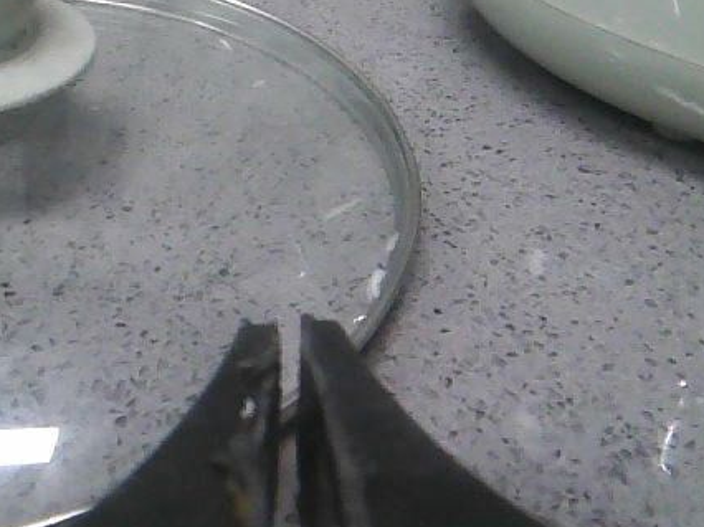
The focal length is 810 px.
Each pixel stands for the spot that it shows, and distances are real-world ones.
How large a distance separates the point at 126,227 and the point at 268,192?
0.136 ft

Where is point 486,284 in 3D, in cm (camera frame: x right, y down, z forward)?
(3.4, 0.5, 20.9)

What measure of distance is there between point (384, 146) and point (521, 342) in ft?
0.274

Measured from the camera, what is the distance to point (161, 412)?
164 mm

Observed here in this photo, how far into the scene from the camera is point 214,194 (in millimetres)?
221

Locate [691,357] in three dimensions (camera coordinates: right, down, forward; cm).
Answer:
(7.8, 2.1, 20.0)

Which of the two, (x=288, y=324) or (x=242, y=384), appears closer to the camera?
(x=242, y=384)

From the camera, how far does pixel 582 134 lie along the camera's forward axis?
27.5cm

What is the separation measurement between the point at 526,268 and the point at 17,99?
132 millimetres

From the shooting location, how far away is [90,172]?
22.0 cm

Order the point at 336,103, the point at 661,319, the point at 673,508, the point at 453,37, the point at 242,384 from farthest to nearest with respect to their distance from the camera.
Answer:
the point at 453,37, the point at 336,103, the point at 661,319, the point at 673,508, the point at 242,384

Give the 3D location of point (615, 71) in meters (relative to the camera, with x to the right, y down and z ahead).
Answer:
(0.079, -0.058, 0.248)

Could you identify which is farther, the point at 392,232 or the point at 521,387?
the point at 392,232

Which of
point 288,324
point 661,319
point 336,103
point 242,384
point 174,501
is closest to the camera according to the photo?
point 174,501

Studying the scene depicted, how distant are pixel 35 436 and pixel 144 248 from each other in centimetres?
5.8

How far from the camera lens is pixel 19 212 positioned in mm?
203

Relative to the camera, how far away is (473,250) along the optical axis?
219mm

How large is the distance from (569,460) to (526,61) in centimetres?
18.6

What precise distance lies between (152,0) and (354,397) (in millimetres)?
264

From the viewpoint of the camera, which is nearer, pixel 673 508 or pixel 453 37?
pixel 673 508

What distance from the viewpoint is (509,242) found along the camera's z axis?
224 mm

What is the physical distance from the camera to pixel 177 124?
24.6cm

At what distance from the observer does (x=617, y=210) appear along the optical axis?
24.3 centimetres
